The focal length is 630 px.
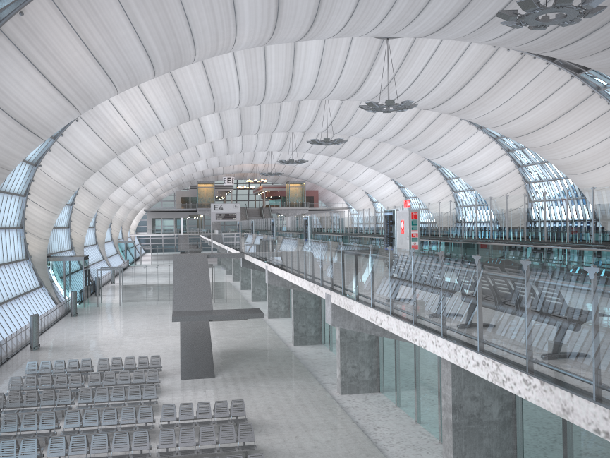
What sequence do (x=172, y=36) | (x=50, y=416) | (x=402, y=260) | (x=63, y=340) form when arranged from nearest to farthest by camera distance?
(x=402, y=260)
(x=50, y=416)
(x=172, y=36)
(x=63, y=340)

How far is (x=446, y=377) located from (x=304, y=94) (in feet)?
126

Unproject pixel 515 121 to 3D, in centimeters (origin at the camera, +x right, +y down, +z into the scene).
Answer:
(1755, -893, 5219)

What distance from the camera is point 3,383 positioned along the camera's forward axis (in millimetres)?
25836

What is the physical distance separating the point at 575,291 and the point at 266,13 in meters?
26.0

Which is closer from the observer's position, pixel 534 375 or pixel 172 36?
pixel 534 375

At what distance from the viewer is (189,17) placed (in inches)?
1055

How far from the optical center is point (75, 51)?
25.5 m

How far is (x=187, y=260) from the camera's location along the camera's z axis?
30.5 meters

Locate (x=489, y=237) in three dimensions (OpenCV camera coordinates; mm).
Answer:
(5711, 259, 19426)

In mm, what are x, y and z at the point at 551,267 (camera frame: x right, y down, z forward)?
(2147, 331, 5480)

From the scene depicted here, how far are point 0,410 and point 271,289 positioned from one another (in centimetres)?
2377

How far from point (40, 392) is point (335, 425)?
1103 cm

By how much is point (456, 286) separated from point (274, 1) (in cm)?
2333

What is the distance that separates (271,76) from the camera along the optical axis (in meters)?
45.3

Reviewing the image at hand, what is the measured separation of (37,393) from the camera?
2133 cm

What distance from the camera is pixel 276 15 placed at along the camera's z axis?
29.0m

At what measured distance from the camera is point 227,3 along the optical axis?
88.1ft

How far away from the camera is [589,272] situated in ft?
16.3

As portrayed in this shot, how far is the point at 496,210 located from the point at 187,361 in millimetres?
15228

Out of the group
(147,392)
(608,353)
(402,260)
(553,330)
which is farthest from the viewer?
(147,392)

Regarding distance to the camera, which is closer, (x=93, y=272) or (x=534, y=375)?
(x=534, y=375)

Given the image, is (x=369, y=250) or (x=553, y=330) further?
(x=369, y=250)
